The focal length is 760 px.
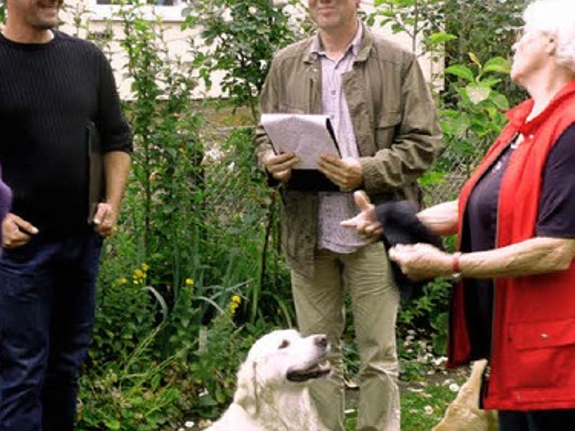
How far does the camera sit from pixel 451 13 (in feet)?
21.8

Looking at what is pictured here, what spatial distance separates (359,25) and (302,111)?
486 millimetres

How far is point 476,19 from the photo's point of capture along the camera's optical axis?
21.9 ft

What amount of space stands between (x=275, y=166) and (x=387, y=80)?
64 cm

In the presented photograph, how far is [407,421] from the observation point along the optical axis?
452 centimetres

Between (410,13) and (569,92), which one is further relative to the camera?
(410,13)

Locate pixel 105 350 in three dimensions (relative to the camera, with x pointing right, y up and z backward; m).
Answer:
(-1.10, -0.82, -4.51)

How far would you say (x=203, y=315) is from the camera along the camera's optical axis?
4.80m

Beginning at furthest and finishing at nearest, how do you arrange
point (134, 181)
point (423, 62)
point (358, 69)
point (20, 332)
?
point (423, 62), point (134, 181), point (358, 69), point (20, 332)

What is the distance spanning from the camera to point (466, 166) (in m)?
5.98

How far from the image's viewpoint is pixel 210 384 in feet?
15.0

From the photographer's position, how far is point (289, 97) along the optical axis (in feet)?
12.1

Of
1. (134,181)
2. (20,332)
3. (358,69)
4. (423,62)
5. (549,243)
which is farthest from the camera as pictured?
(423,62)

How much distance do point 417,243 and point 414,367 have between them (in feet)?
9.49

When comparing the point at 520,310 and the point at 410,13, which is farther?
the point at 410,13

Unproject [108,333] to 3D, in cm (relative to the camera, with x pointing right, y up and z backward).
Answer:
(-107, -70, -445)

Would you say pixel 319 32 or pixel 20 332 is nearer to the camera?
pixel 20 332

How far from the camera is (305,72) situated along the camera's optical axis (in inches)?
143

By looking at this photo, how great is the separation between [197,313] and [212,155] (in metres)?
1.12

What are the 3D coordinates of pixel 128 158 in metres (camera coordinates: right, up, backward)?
(-0.72, 0.26, -3.40)

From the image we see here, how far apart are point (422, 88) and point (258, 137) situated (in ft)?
2.96

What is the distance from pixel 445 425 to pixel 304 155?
138cm

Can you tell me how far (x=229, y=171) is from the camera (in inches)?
200
